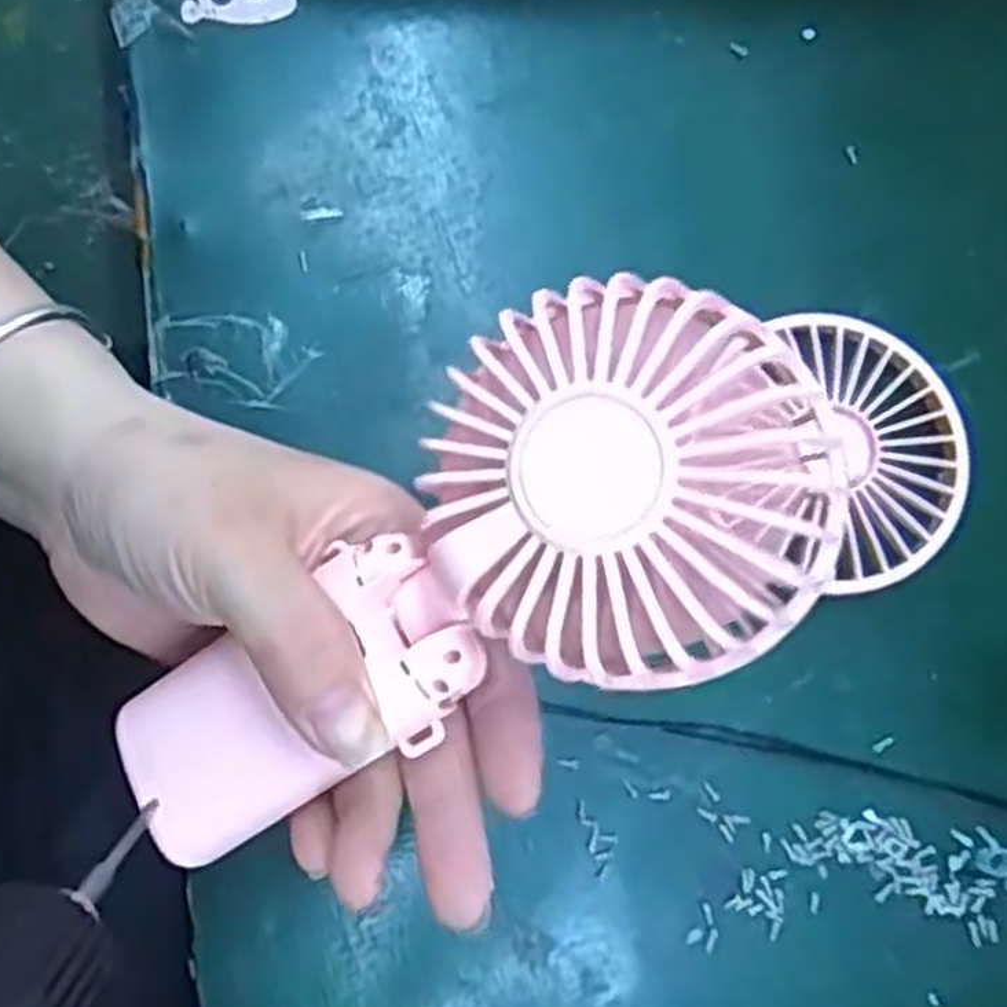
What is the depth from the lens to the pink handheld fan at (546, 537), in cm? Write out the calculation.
Edge pixels: (115, 724), (844, 454)
Real size across the view ≈ 17.1 cm
Size in pixels = √((844 - 115)² + (724 - 454)²) = 777 px
Focal length ≈ 1030 px
Depth = focal length × real size / size in pixels = 1030 × 17.1 / 777 = 22.7 cm
